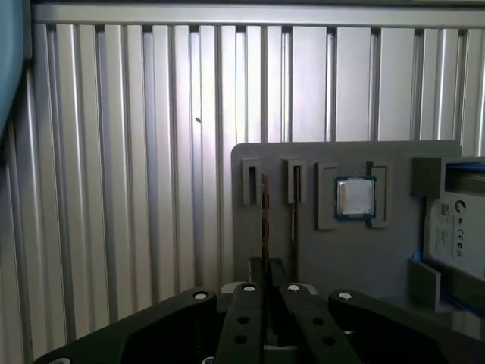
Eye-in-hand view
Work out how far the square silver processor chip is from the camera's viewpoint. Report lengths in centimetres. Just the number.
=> 25.1
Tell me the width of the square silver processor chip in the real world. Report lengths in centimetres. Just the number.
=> 3.2
